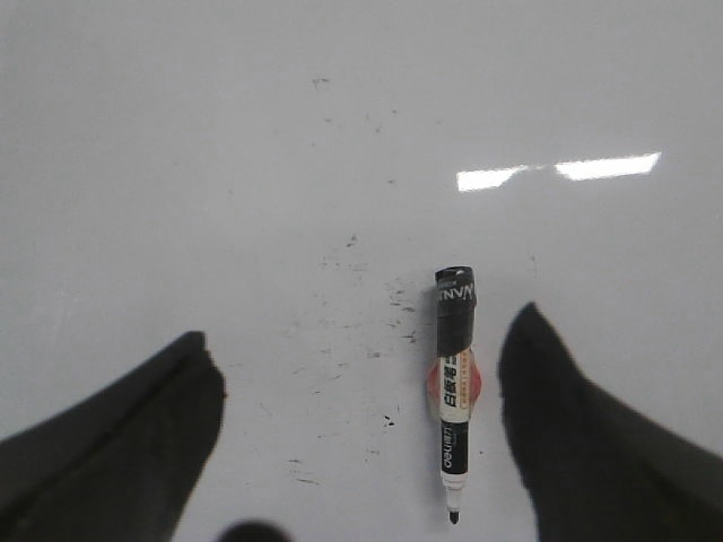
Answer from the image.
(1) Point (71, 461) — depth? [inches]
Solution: About 3 in.
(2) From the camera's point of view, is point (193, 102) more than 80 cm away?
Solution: No.
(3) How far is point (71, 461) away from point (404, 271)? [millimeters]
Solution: ~256 mm
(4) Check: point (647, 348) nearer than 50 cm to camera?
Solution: Yes.
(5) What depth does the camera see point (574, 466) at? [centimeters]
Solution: Close to 9 cm.
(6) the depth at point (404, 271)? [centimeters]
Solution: I'd estimate 32 cm.
